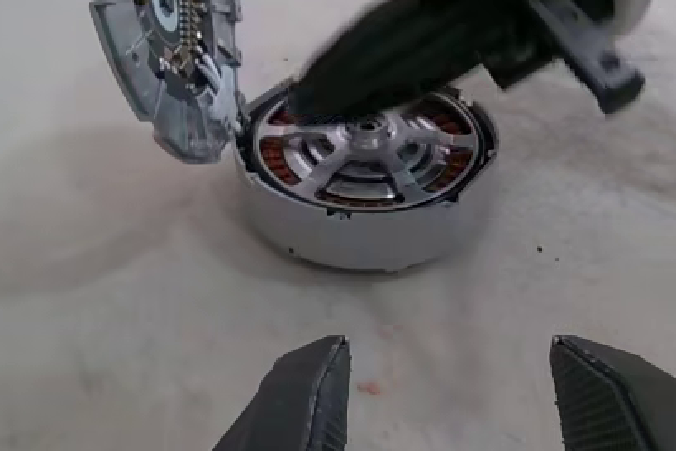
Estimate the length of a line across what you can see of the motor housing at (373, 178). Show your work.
Physical size: about 7.5 cm
Edges: (239, 175), (476, 182)
Apparent size = sqrt((476 - 239)^2 + (182 - 175)^2) = 237 px
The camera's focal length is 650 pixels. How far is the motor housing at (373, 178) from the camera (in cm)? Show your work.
Depth = focal length * physical size / apparent size = 650 * 7.5 / 237 = 20.6 cm
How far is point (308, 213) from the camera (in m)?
0.195
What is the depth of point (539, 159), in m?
0.253
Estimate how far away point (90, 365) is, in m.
0.180
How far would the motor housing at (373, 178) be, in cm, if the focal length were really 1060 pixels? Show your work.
Depth = focal length * physical size / apparent size = 1060 * 7.5 / 237 = 33.5 cm
